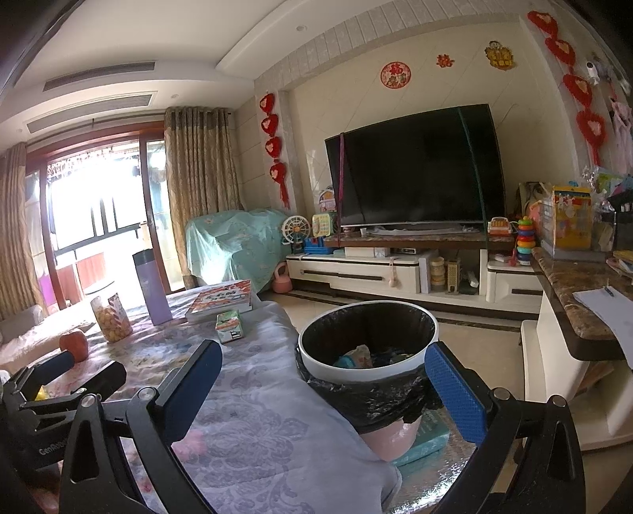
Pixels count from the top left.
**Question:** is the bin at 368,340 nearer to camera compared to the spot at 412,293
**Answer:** Yes.

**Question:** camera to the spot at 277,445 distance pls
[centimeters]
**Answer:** 18.1 centimetres.

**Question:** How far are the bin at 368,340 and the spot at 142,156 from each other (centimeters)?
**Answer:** 270.0 centimetres.

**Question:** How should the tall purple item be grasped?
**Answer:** Around its sides, gently, keeping it upright.

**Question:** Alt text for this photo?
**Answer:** Robot grippers reach into a bright living room with a covered table, a lined trash bin and a large wall-mounted TV.

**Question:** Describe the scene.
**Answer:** A living room has a large dark TV above a low white cabinet, with red hearts and other festive decorations on the wall. A cloth-covered table with boxes and a tall purple item stands on the left, near curtains and a bright glass door. Black gripper jaws, one with a blue pad, show at the bottom, around a lined trash bin.

